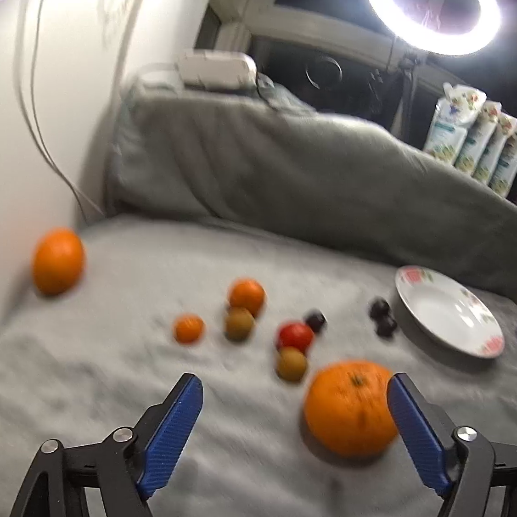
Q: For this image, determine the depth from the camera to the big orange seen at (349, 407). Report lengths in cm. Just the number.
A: 16.0
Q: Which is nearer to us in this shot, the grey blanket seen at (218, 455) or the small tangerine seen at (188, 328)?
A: grey blanket
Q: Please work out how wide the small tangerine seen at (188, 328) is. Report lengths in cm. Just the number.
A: 2.8
